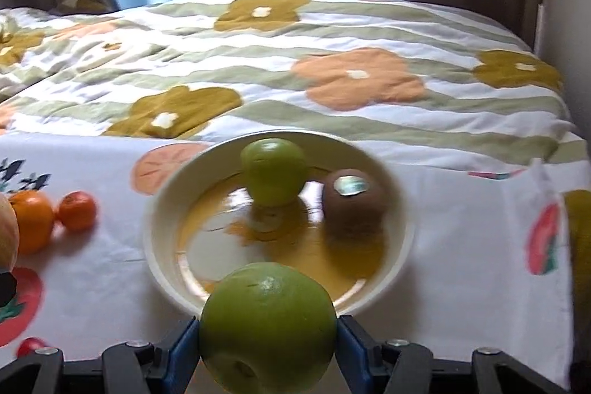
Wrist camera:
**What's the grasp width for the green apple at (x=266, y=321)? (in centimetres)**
4.3 cm

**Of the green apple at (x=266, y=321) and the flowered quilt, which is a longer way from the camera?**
The flowered quilt

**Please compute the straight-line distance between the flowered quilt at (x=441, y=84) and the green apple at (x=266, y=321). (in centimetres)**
85.3 cm

